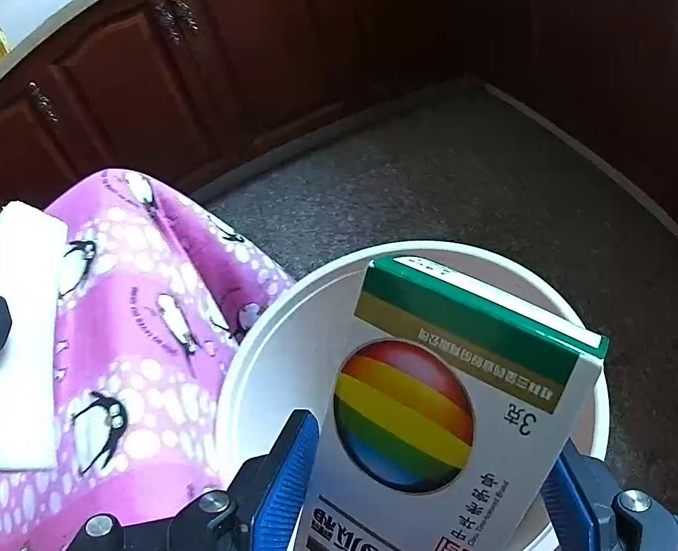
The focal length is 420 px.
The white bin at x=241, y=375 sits 12 inches from the camera.
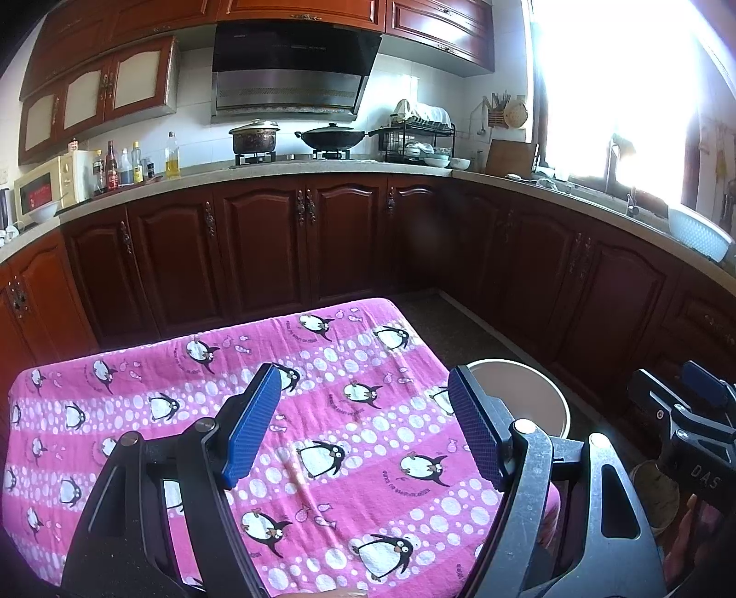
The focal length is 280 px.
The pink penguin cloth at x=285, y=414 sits 14 inches from the camera.
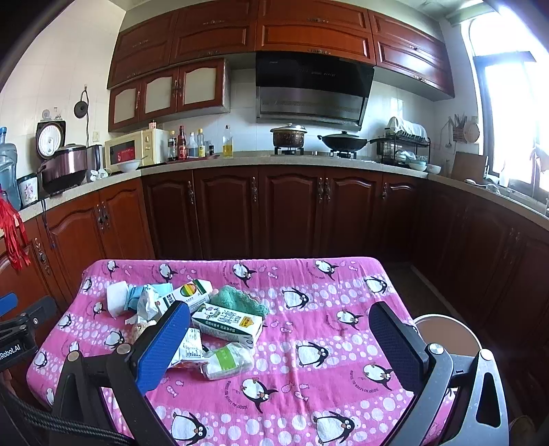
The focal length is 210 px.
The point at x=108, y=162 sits 48 inches from the camera.
